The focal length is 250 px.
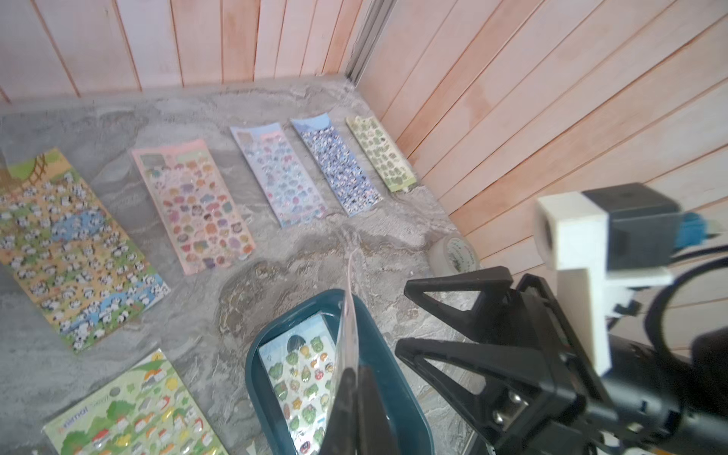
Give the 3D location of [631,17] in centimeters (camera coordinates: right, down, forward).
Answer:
(39.0, -28.7, 36.4)

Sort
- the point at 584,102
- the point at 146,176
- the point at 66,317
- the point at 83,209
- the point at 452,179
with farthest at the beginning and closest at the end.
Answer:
the point at 452,179 > the point at 584,102 > the point at 146,176 > the point at 83,209 > the point at 66,317

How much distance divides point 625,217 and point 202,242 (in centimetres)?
40.3

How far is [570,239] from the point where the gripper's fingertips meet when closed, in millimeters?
124

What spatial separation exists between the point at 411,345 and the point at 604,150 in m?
0.51

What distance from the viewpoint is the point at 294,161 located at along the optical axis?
463 millimetres

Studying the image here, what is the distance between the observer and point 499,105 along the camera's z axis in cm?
50.9

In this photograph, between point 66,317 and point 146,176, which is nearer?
point 66,317

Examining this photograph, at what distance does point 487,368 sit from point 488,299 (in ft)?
0.20

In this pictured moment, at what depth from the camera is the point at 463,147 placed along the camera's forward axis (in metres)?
0.58

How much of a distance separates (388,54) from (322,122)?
0.25 m

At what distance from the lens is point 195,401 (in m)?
0.28

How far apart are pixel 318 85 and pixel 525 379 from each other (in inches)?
24.23

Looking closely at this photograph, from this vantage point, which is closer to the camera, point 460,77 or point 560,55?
point 560,55

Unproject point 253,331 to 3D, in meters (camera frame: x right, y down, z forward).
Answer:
(-0.136, 0.120, 0.332)

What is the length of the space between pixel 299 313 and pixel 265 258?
10.3cm

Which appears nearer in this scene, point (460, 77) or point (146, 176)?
point (146, 176)

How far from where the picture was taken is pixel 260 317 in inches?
13.45

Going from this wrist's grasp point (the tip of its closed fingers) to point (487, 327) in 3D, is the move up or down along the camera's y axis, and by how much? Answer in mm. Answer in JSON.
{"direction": "down", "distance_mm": 20}

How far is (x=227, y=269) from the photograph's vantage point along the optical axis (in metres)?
0.35

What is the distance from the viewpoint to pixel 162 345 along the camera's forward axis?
0.942 feet

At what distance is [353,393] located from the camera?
78 millimetres

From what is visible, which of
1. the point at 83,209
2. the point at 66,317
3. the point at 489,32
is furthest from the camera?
the point at 489,32

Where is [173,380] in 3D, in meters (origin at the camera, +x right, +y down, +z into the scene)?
(-0.201, 0.151, 0.277)

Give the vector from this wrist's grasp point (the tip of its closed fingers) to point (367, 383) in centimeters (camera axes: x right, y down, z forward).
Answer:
(0.3, -0.5, -1.3)

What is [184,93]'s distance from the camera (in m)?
0.42

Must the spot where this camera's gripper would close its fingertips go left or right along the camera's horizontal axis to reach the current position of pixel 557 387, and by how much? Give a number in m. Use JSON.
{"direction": "right", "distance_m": 0.100}
